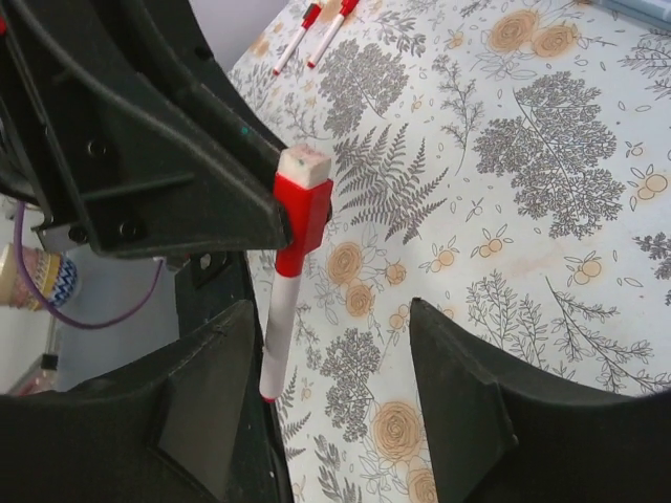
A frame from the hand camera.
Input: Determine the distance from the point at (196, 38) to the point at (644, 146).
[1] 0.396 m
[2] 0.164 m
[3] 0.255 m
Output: 3
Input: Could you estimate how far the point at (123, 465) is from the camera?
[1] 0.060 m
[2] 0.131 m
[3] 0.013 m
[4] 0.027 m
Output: 1
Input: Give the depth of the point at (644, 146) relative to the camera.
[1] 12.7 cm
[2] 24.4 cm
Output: 2
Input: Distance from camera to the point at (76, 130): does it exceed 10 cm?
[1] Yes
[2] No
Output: 1
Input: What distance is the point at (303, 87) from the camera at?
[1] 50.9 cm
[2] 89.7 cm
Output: 1
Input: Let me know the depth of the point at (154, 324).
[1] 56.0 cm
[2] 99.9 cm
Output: 1
